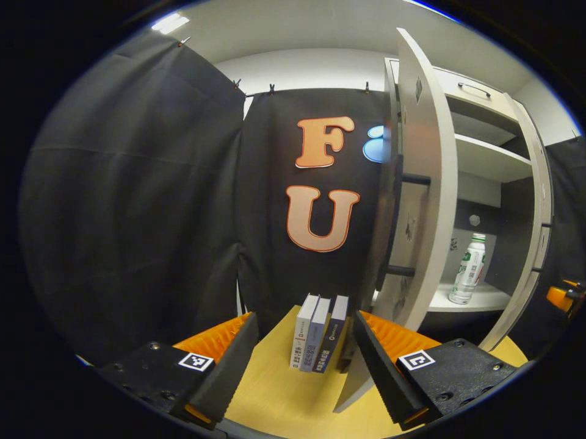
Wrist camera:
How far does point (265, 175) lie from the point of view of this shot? The depth is 92cm.
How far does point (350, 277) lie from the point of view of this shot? The depth is 77cm.
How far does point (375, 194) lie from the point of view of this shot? The depth is 74cm.
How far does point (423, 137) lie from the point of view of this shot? The depth is 16cm.
